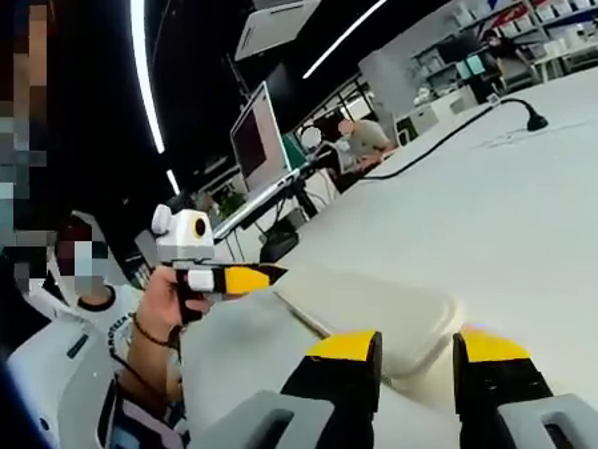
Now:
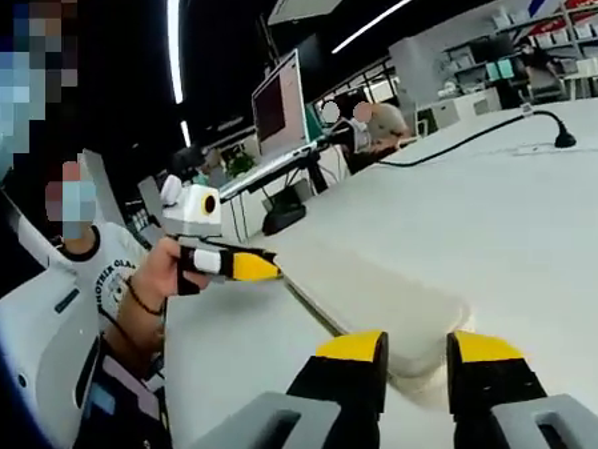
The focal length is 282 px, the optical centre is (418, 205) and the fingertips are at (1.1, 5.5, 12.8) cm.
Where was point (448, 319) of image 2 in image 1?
[435, 315]
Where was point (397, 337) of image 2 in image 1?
[392, 339]
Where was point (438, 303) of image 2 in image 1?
[431, 303]
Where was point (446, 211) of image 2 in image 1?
[430, 212]
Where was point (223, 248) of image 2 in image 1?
[215, 266]
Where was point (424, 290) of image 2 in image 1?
[421, 295]
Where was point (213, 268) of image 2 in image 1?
[207, 286]
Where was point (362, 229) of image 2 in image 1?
[355, 245]
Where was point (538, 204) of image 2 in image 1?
[516, 189]
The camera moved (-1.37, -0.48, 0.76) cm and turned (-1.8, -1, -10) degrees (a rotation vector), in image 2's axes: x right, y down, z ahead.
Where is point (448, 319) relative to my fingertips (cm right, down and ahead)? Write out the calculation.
In image 1: (435, 315)
Lens distortion: too large to triangulate
Estimated depth ≈ 14.1 cm
Right of the camera ≈ 1.6 cm
Down from the camera ≈ 6.0 cm
From the fingertips = (right, down, depth) - fingertips = (1.6, 6.0, 14.1) - (1.1, 5.5, 12.8) = (0.5, 0.5, 1.3) cm
Between the fingers? maybe
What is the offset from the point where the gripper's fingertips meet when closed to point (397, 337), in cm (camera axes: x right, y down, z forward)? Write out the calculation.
In image 1: (392, 339)
Lens distortion: too large to triangulate
Estimated depth ≈ 13.6 cm
Right of the camera ≈ -1.1 cm
Down from the camera ≈ 6.9 cm
From the fingertips = (right, down, depth) - fingertips = (-1.1, 6.9, 13.6) - (1.1, 5.5, 12.8) = (-2.2, 1.4, 0.8) cm
Between the fingers? maybe
